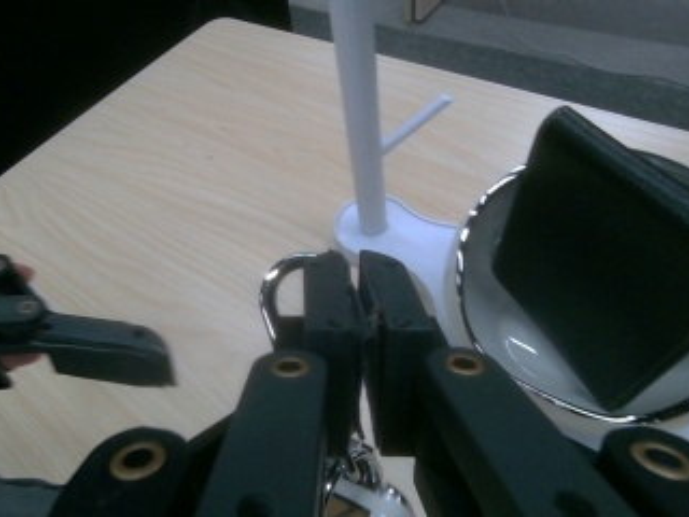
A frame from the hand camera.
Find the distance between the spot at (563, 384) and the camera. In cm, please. 25.6 cm from the camera.
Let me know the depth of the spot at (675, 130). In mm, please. I'd estimate 393 mm.
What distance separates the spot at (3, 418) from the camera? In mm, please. Somewhere near 290 mm.
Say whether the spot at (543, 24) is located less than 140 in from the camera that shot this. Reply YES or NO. YES
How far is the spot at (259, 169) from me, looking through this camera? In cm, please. Its depth is about 40.3 cm.
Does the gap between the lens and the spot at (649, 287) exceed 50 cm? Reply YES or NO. NO
